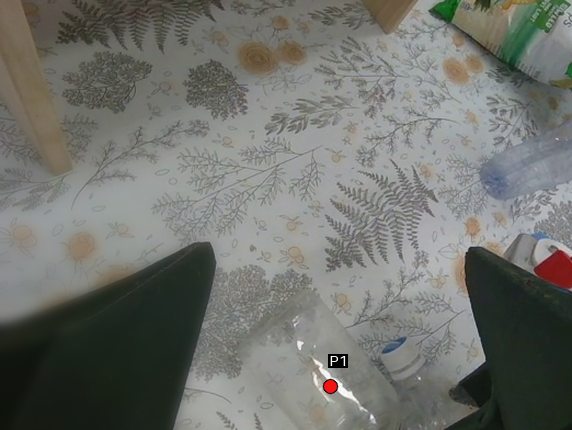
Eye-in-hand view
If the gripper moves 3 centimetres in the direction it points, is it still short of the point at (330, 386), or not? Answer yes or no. No
